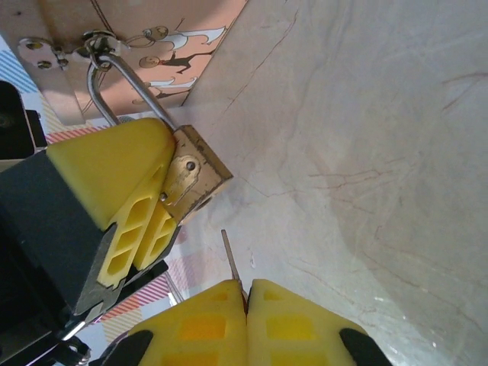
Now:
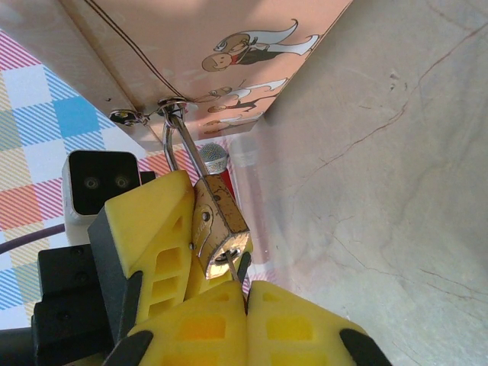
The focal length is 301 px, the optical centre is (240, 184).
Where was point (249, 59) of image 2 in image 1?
out of view
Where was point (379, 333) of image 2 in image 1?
[277, 260]
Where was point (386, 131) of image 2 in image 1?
[282, 45]
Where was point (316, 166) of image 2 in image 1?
[224, 107]
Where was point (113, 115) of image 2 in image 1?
moved
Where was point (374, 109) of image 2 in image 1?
[273, 26]
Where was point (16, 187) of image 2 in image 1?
out of view
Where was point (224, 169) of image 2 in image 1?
hidden
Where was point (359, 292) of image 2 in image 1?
[261, 225]
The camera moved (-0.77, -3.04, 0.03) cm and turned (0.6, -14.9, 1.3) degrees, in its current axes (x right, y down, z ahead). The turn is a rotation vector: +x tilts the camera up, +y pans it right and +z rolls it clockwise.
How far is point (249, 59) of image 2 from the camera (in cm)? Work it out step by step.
In image 1: out of view, so can't triangulate
Estimated depth: about 10.6 cm
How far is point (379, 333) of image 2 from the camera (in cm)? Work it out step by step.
In image 1: (277, 260)
Lens distortion: small
With the camera's turn undone = (277, 260) rotated by (-0.6, 14.9, -1.3) degrees = (363, 267)
Parallax in y = 267 - 333 = -66 px
Pixels from centre = 267 - 184 = 83 px
Depth = (focal length * move down - pixels from centre * move ahead) / parallax = (301 * (-3.04) - 83 * 0.03) / (-66) = (-915.04 - 2.49) / (-66) = -917.53 / (-66) = 13.9 cm
